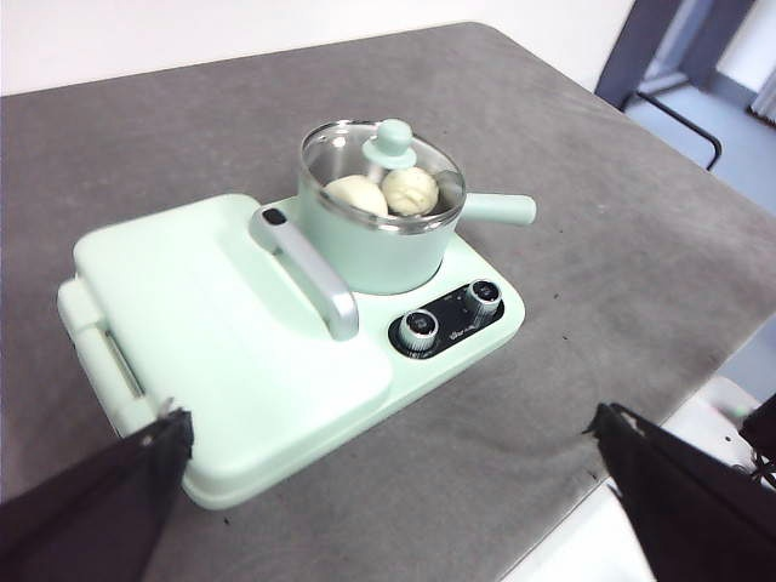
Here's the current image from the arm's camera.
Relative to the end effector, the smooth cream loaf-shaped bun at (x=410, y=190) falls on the right.
